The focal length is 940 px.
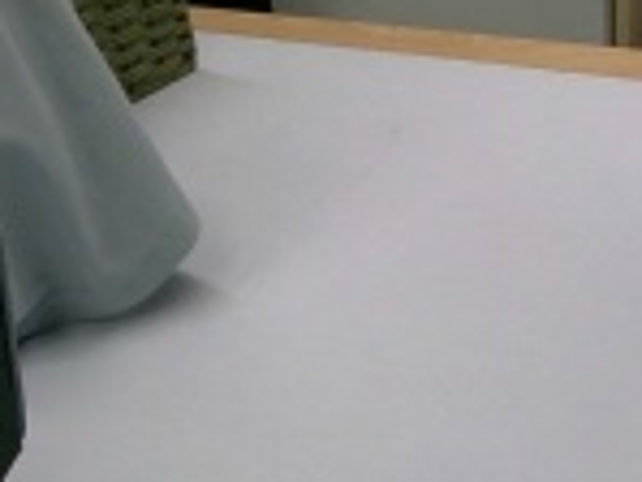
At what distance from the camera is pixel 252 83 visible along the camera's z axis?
21.67 inches

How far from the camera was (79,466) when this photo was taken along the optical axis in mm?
288

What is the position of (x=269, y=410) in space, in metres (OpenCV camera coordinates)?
(-0.015, 0.053, 0.296)

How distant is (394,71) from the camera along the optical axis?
0.534m

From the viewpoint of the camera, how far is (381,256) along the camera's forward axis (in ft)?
1.202

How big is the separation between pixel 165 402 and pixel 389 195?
0.145 meters

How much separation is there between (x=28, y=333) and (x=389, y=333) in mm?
132

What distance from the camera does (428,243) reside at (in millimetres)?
367

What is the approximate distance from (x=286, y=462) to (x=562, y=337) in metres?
0.099

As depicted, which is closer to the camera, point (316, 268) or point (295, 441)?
point (295, 441)

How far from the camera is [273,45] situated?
608 mm

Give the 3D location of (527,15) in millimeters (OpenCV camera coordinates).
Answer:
(373, -406, 1642)

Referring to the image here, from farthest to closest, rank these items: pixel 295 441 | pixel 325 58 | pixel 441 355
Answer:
1. pixel 325 58
2. pixel 441 355
3. pixel 295 441

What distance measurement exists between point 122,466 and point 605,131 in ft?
0.880

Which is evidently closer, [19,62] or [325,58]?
[19,62]

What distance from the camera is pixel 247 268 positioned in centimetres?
37.3

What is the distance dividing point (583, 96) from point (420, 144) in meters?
0.091

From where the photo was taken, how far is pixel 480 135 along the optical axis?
444 millimetres

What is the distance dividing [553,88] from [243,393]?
10.33 inches

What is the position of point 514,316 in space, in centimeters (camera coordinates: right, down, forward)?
(6.7, 2.6, 31.8)

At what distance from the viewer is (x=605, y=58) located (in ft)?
1.849

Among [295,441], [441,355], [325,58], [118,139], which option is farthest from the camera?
[325,58]

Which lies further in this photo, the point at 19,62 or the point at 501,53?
the point at 501,53
